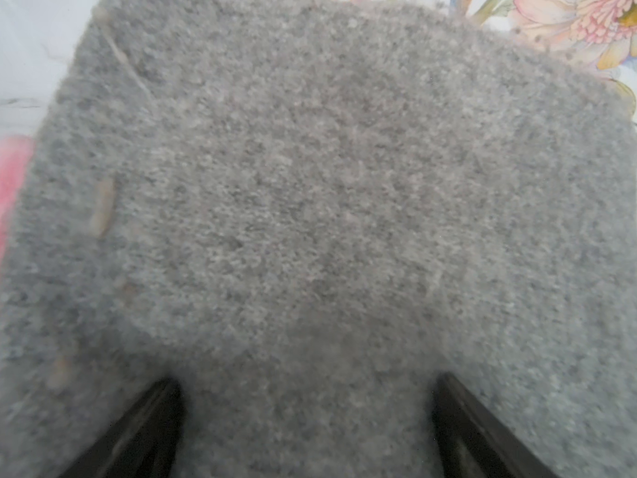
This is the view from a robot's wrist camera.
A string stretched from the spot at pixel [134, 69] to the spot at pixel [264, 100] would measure 4 centimeters.
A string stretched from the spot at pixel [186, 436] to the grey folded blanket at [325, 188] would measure 8 centimeters.
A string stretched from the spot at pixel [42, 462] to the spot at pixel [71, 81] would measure 10 centimeters.
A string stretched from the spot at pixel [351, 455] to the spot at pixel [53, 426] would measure 8 centimeters.
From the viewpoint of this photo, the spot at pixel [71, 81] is 10 centimeters away.
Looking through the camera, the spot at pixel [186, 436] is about 9 centimeters away.
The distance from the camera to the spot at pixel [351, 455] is 10 centimeters.
